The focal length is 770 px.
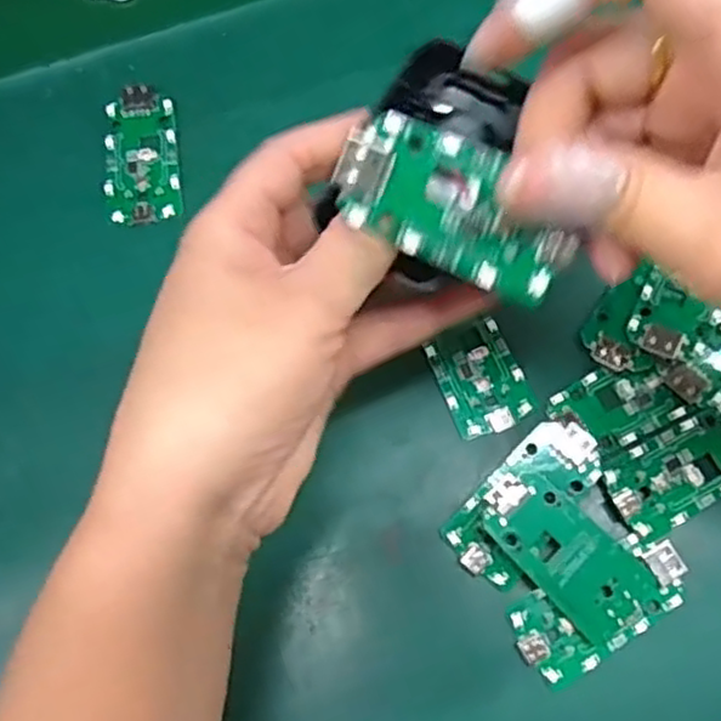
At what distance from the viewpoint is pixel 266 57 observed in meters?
0.35

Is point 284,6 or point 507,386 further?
point 284,6

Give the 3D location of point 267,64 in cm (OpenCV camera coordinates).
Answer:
(-4.3, -13.6, 35.6)

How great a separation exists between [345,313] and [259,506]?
0.05 metres

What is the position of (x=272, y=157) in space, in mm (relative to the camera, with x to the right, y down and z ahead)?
(-26, -60, 227)

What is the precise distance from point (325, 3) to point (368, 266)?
21.0 cm

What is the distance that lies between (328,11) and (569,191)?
8.85 inches

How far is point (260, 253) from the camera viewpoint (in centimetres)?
20.5

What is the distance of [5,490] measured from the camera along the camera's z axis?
30.4 centimetres

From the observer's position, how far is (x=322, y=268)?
19.1cm

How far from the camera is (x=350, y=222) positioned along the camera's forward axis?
0.20 m

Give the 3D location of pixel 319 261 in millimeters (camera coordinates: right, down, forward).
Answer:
(-10, -25, 192)

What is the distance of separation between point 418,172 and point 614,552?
0.16 meters

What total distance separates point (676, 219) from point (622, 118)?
0.127ft

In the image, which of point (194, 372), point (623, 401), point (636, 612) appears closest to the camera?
point (194, 372)

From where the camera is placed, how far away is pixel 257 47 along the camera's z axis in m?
0.35

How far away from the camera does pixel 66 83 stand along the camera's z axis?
1.131 ft

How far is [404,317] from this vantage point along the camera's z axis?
0.24 meters

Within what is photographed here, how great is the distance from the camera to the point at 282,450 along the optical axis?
19.0 centimetres

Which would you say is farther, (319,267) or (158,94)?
(158,94)

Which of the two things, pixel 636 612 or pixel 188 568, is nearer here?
pixel 188 568

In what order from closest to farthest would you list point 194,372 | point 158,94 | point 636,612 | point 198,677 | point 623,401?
point 194,372 → point 198,677 → point 636,612 → point 623,401 → point 158,94
